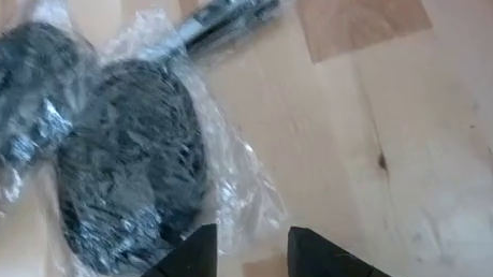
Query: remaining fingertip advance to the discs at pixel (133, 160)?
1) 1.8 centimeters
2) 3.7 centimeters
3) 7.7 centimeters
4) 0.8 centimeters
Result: 2
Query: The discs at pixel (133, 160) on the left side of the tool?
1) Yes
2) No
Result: 1
